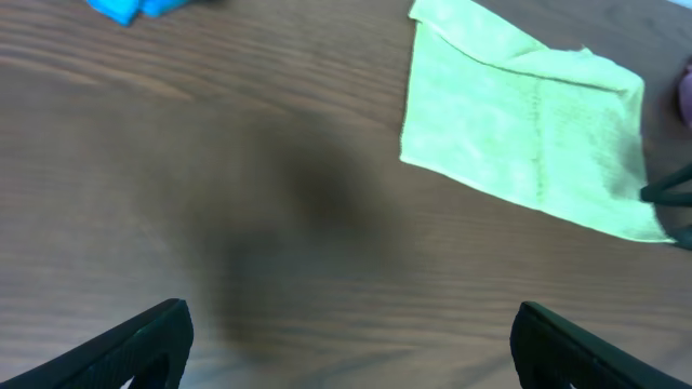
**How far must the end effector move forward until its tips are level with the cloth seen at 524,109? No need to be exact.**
12 in along the approach axis.

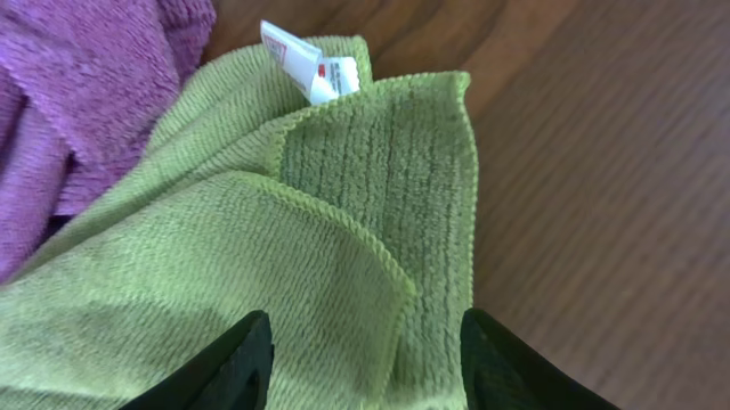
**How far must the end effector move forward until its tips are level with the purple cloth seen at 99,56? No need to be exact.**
2 in along the approach axis.

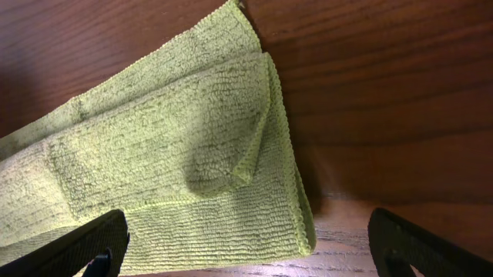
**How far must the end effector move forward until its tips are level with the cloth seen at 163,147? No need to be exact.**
2 in along the approach axis.

